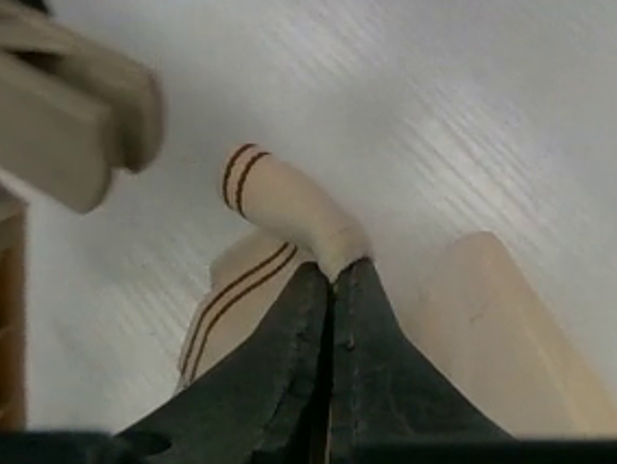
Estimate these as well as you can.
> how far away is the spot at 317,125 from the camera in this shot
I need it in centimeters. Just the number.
32.3
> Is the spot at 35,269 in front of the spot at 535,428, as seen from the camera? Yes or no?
no
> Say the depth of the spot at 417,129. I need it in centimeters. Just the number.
31.3
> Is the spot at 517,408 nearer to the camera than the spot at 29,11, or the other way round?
spot at 29,11
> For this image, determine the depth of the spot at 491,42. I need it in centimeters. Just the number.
30.9
